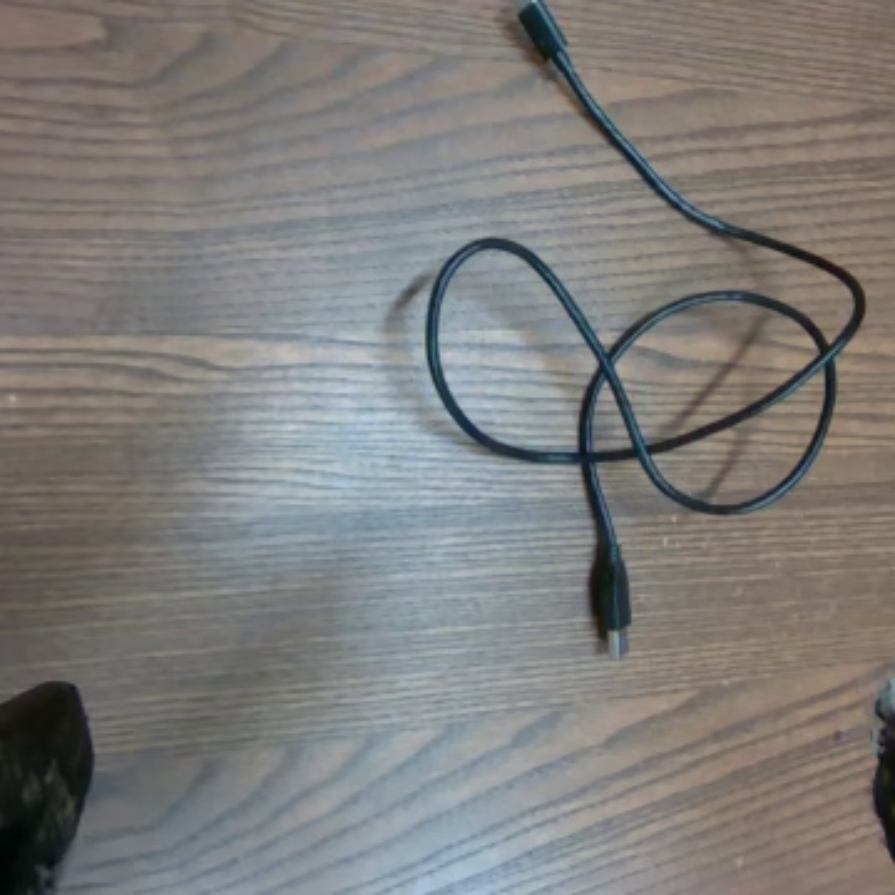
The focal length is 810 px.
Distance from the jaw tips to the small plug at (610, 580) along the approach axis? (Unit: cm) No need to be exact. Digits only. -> 22
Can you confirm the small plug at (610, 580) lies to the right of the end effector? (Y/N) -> Y.
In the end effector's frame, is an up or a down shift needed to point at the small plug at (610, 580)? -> down
